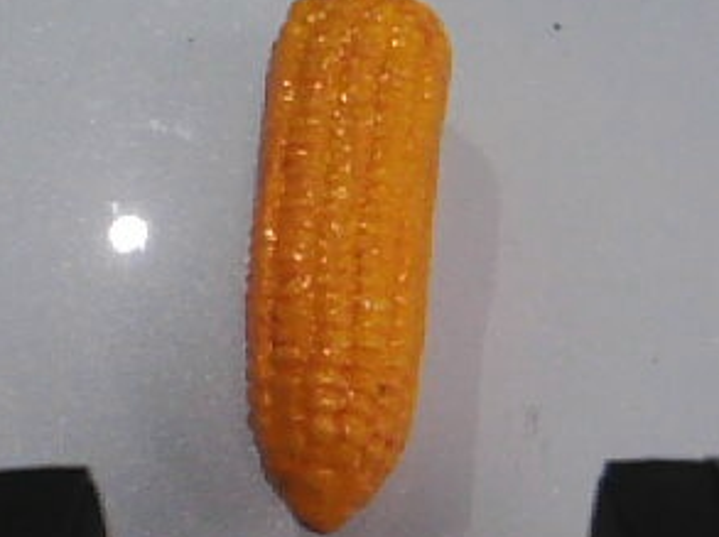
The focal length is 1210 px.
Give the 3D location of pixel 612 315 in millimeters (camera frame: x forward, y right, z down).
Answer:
(301, 62, 11)

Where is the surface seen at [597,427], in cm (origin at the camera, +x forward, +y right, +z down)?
(28.8, 5.6, 3.7)

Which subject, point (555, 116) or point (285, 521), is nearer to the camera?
point (285, 521)

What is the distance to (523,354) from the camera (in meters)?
0.297

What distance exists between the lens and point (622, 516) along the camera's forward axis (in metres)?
0.106

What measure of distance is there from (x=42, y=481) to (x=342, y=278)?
0.159 m

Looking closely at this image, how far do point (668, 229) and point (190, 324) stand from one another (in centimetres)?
12.4

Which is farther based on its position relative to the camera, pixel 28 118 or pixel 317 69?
pixel 28 118

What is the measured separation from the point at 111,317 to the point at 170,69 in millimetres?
80

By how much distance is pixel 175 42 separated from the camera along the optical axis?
1.147 feet

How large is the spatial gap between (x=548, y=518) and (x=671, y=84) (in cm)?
12.8

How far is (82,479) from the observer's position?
10.8cm

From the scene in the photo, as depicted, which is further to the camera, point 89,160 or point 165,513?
point 89,160

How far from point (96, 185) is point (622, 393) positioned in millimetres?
148

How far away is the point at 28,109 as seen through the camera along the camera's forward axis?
1.116 feet

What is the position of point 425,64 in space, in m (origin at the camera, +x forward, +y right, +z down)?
(0.292, 0.016, -0.049)

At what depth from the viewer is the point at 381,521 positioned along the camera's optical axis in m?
0.279

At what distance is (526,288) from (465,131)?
0.051 metres

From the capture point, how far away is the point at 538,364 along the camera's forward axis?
0.296 meters

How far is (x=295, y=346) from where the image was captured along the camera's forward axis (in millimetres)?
259

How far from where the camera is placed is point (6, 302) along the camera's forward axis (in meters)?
0.310

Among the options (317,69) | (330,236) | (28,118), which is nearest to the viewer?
(330,236)

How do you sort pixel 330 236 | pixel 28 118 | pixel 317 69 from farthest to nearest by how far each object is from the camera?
pixel 28 118, pixel 317 69, pixel 330 236
